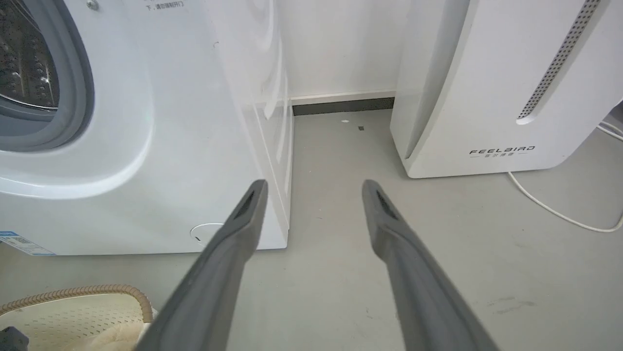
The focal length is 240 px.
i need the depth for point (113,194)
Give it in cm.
34.5 centimetres

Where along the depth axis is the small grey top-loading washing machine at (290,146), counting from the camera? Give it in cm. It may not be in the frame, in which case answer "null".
null

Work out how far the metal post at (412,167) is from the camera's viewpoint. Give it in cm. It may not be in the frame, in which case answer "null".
null

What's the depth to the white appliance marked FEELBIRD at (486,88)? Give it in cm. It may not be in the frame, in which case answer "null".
40.3 centimetres

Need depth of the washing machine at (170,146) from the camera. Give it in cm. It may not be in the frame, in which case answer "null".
28.0 centimetres

